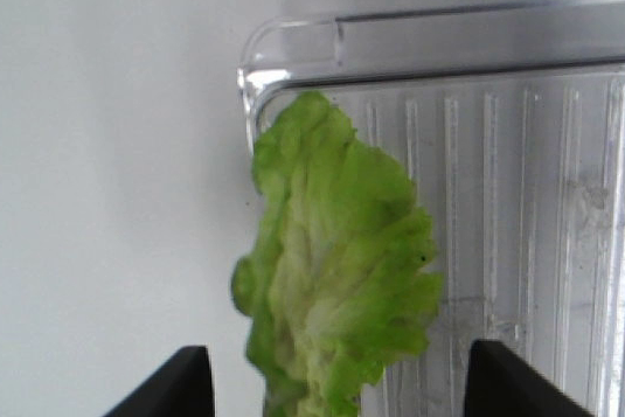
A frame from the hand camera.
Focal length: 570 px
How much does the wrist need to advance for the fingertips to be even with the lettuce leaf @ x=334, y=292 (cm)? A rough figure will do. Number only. 4
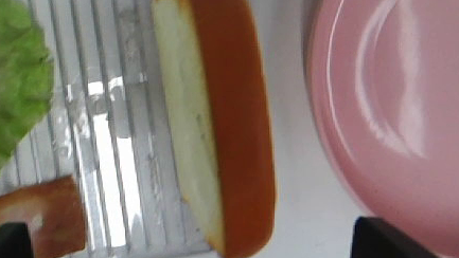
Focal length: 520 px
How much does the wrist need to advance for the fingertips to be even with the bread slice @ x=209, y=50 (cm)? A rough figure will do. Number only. 5
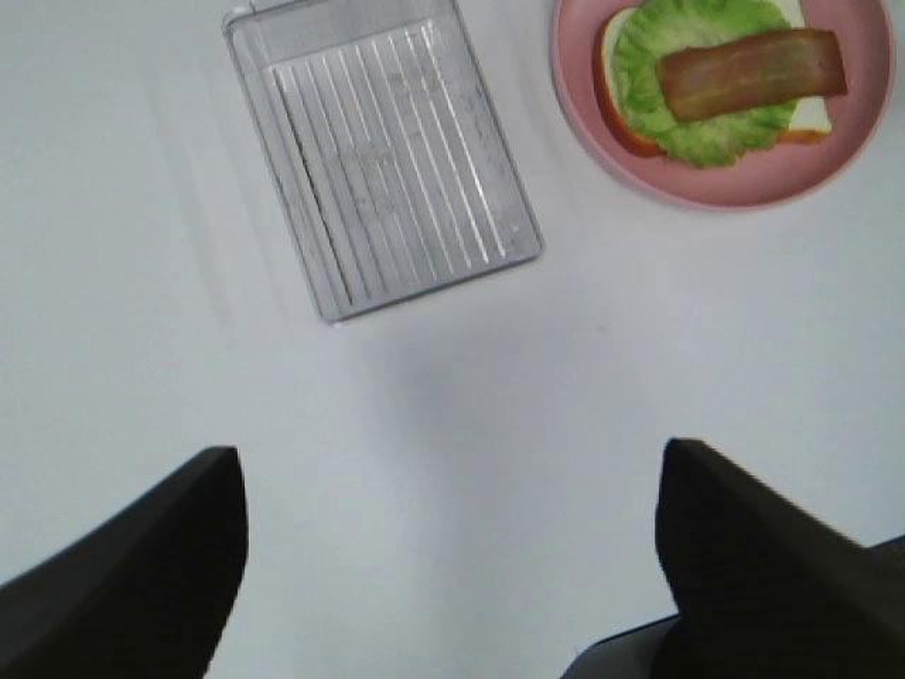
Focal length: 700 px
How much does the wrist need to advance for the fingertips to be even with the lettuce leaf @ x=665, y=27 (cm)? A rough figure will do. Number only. 36
